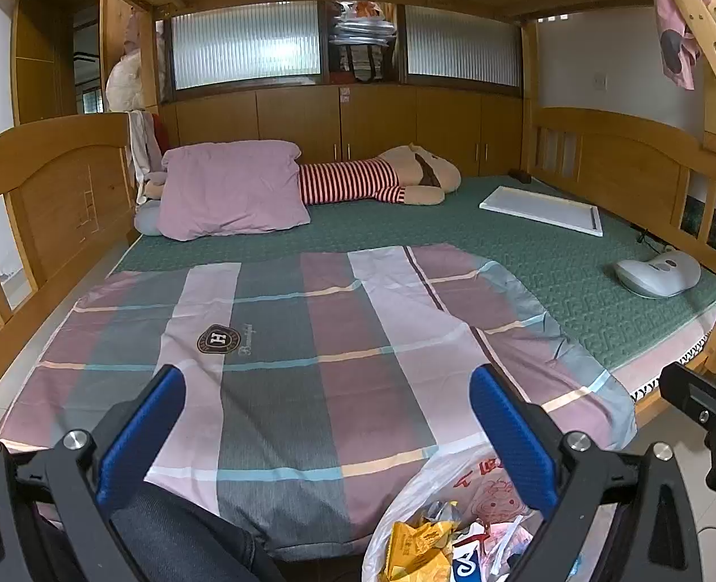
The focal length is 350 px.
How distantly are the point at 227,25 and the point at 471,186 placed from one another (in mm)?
1402

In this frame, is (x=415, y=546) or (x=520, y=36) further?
(x=520, y=36)

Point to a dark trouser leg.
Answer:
(187, 558)

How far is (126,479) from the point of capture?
6.4cm

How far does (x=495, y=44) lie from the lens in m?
1.46

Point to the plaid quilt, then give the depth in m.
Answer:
(284, 348), 0.565 m

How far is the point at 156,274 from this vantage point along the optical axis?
784 millimetres

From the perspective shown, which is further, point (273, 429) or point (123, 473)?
point (273, 429)

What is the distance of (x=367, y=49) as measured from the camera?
148.6cm

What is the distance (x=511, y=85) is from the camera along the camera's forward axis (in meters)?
1.59

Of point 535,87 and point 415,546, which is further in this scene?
point 535,87

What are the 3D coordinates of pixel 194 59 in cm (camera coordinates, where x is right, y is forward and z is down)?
(-75.3, 124.5, -109.0)

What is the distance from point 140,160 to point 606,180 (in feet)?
6.37

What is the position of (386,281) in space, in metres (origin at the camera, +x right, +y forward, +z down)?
(0.062, 0.762, -0.022)

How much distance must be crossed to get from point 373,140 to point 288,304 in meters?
1.17

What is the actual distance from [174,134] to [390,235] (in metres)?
1.13

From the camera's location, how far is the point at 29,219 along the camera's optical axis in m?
0.48

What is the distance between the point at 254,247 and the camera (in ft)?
3.08

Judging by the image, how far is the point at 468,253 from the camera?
831 mm
